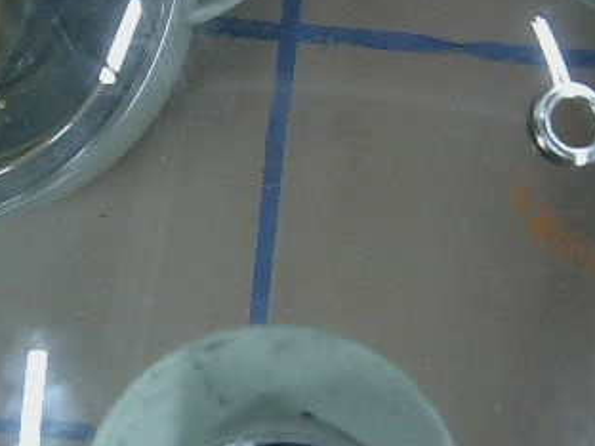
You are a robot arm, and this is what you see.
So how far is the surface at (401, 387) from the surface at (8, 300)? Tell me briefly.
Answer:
Roughly 0.381 m.
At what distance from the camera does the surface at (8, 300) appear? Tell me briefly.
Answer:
0.492 m from the camera.
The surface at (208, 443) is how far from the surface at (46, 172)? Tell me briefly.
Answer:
The distance is about 0.235 m.
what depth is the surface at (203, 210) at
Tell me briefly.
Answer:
I'd estimate 0.498 m.
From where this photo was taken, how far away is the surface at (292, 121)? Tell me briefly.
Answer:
I'd say 0.496 m.
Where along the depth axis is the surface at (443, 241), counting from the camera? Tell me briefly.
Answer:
It's 0.513 m away.
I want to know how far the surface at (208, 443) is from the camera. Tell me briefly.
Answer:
Roughly 0.143 m from the viewpoint.
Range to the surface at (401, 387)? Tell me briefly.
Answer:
That's 0.158 m.
